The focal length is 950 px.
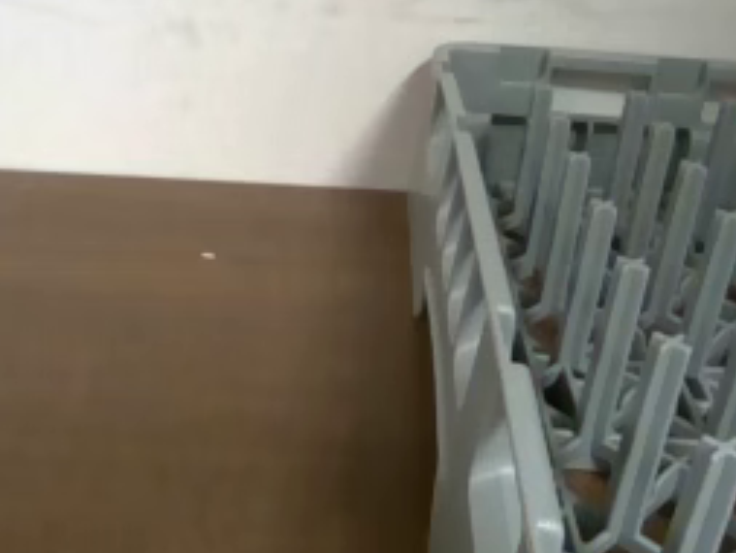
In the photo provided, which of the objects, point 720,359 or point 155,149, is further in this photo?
point 155,149

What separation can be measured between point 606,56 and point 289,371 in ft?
0.917

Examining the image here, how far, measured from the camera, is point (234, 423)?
39.9 cm

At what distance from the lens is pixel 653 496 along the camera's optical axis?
343 mm

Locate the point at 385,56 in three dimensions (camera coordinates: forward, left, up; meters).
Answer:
(0.583, -0.010, 0.135)

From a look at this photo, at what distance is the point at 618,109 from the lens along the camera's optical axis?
22.75 inches

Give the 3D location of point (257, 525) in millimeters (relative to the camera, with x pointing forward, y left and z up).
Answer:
(347, 41, -92)

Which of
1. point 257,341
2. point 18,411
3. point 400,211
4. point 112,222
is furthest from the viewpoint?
point 400,211

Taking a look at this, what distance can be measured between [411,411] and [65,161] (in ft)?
1.056

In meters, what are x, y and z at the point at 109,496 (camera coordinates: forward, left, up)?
(0.353, 0.098, -0.083)

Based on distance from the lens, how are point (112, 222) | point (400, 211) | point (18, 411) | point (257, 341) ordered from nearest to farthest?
1. point (18, 411)
2. point (257, 341)
3. point (112, 222)
4. point (400, 211)

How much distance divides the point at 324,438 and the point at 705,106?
0.327m

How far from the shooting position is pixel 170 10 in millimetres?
566

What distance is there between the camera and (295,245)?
546 millimetres

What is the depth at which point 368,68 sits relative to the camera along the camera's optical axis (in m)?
0.586

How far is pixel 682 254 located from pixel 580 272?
125 millimetres

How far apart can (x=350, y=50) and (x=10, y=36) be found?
0.208 metres

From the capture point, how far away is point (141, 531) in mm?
339

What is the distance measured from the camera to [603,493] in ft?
1.199

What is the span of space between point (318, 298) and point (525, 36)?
0.215 metres

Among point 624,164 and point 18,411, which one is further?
point 624,164

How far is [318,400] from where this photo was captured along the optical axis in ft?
1.371

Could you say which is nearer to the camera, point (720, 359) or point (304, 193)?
point (720, 359)
